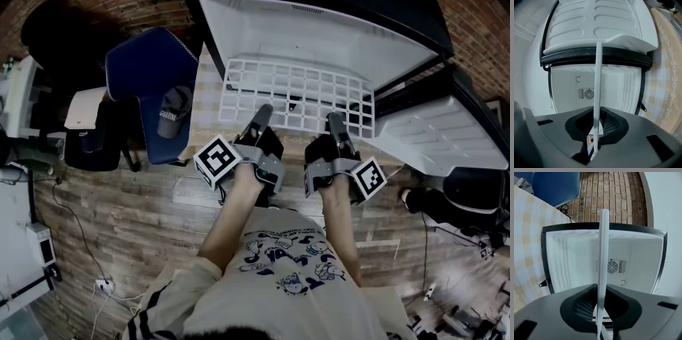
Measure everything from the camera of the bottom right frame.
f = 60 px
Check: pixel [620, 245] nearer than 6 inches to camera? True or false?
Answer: false
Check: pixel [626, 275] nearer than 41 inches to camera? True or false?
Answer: true
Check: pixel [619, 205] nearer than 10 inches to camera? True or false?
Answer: false
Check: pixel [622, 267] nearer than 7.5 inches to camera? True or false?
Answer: false
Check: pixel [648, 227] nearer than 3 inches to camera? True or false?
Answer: false
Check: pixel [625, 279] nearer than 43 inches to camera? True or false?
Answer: true
